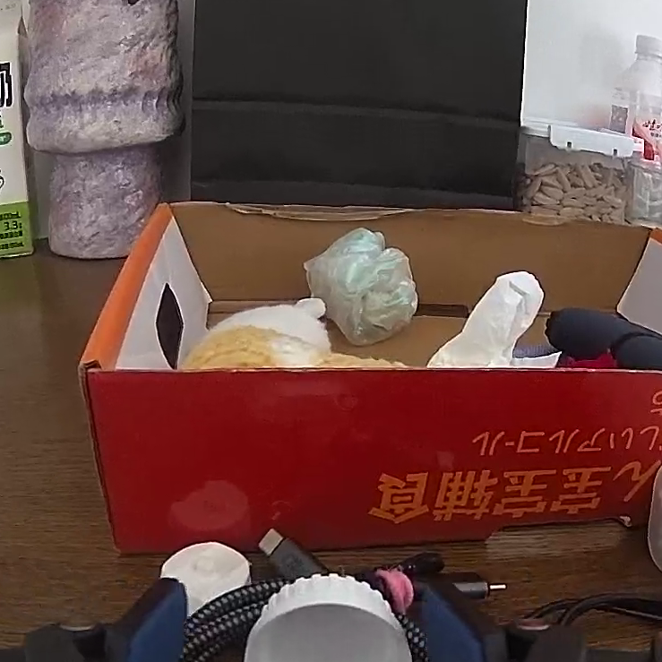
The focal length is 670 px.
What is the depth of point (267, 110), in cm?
47.1
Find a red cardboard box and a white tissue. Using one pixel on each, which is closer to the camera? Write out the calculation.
Red cardboard box: pixel (324, 455), depth ~ 20.3 cm
White tissue: pixel (503, 313), depth ~ 29.1 cm
Compare the depths: 20.3 < 29.1
Closer: red cardboard box
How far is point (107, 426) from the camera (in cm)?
19.3
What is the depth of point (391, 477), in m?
0.211
